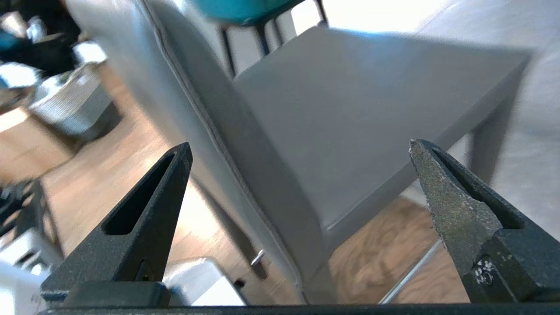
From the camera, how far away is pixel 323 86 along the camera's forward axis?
1.421 feet

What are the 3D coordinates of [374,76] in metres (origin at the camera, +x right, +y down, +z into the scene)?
(0.136, -0.120, 0.411)

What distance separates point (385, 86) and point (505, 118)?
0.794 feet

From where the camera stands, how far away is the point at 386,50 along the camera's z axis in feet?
1.50

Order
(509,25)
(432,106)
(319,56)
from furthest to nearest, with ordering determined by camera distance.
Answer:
1. (509,25)
2. (319,56)
3. (432,106)

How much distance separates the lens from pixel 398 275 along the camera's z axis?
29.13 inches

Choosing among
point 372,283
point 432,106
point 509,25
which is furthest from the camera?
point 509,25

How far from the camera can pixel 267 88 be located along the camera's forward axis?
488mm

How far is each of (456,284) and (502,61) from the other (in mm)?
563

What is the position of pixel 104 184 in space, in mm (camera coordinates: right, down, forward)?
(-880, 128, 1403)

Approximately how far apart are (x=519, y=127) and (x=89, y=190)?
186.1 centimetres

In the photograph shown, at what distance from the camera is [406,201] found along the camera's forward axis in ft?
2.92

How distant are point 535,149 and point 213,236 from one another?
1.11 m

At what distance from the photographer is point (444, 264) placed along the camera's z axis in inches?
28.60

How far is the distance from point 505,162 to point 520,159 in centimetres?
4.7

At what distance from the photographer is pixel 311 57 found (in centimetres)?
51.7

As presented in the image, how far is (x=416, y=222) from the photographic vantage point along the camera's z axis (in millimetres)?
826

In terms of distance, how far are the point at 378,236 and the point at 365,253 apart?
66 millimetres

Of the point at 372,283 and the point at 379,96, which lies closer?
the point at 379,96

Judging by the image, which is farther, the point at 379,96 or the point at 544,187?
the point at 544,187

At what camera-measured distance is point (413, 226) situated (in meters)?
0.82

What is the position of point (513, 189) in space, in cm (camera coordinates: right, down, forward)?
(67.7, 9.0, 81.6)

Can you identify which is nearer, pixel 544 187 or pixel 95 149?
pixel 544 187
